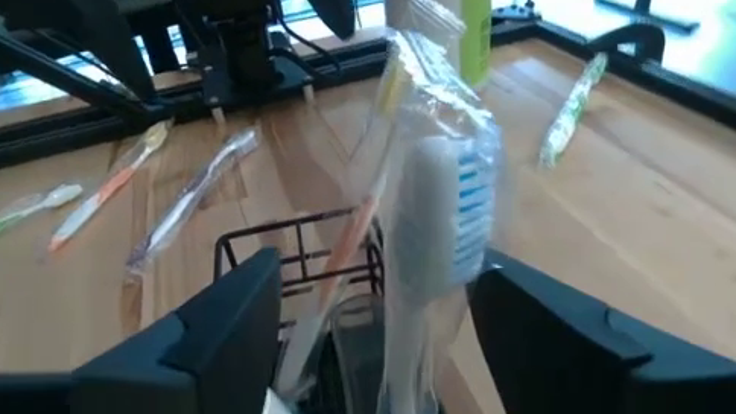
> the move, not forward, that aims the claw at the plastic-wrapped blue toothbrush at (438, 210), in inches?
Right by 0.4 inches, then up by 0.6 inches
